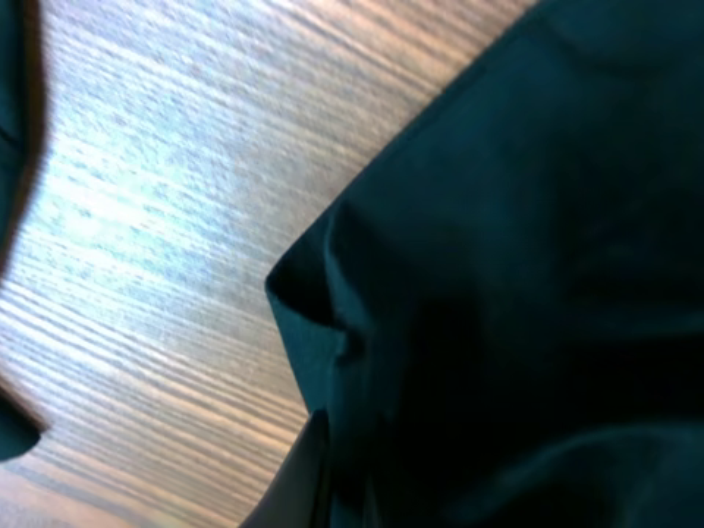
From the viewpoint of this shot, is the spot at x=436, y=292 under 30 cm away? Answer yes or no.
Yes
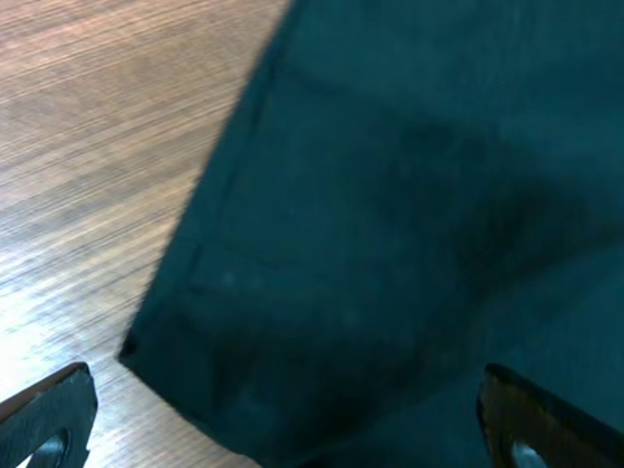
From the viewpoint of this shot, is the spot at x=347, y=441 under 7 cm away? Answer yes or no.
No
